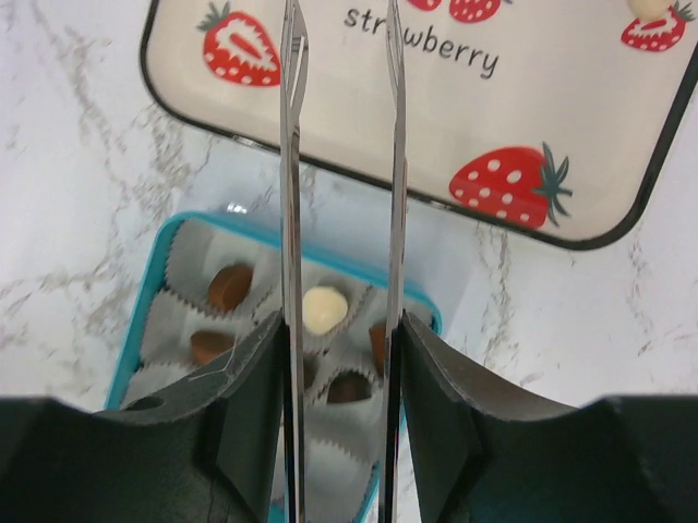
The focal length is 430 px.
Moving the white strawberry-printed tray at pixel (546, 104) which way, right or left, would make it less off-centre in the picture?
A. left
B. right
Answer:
A. left
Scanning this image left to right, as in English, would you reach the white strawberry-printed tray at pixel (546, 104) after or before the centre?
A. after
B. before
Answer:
A. after
